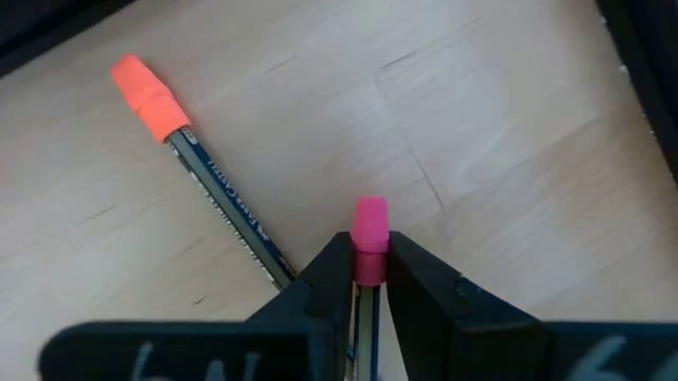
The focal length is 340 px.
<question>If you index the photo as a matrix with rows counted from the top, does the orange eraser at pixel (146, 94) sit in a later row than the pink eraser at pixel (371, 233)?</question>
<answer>no</answer>
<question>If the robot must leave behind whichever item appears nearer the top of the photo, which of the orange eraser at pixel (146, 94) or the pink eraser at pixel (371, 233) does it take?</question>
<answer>the pink eraser</answer>
